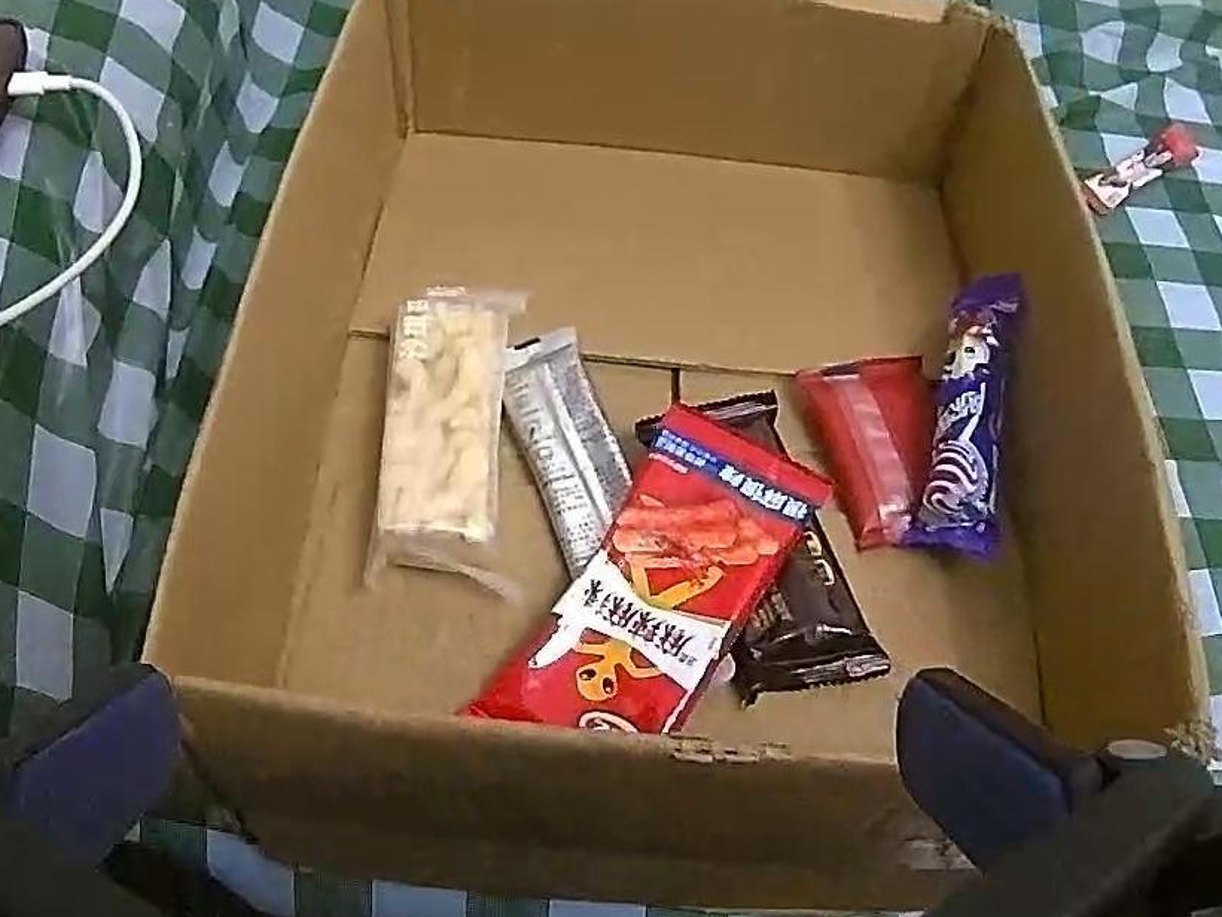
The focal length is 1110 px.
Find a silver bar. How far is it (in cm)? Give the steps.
Location: (567, 447)
Opposite edges: (528, 467), (614, 433)
Size in the image = √((614 − 528)² + (467 − 433)²) = 92 px
True size ≈ 3.4 cm
Distance = focal length × true size / size in the image = 1110 × 3.4 / 92 = 41.0 cm
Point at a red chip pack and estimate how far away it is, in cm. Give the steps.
Location: (664, 596)
Opposite edges: (592, 562), (728, 651)
Size in the image = √((728 − 592)² + (651 − 562)²) = 163 px
True size ≈ 5.4 cm
Distance = focal length × true size / size in the image = 1110 × 5.4 / 163 = 36.8 cm
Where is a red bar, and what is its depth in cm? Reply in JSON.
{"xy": [865, 439], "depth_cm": 41.5}
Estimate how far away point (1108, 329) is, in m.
0.338
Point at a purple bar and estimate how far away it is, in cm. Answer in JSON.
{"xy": [962, 419], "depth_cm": 38.9}
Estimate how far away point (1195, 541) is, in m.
0.425
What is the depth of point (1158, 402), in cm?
47.2
